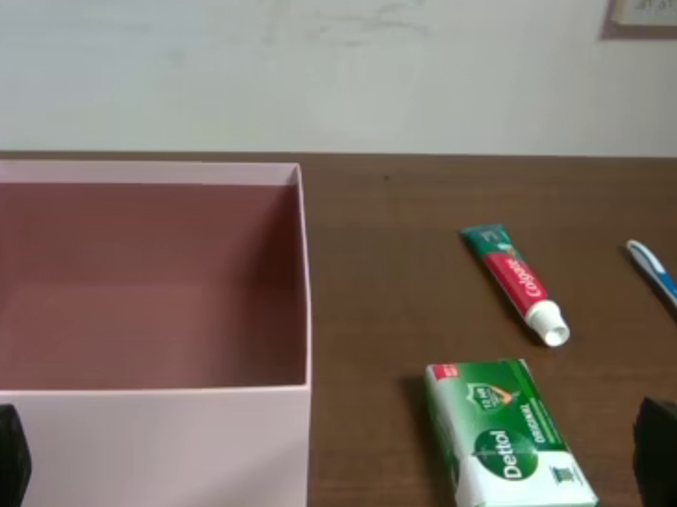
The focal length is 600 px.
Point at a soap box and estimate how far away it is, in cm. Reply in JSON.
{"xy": [524, 489], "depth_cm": 25.2}
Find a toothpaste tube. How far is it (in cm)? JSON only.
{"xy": [487, 237], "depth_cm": 46.4}
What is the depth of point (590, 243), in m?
0.491
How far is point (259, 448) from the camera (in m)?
0.227
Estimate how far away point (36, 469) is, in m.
0.223
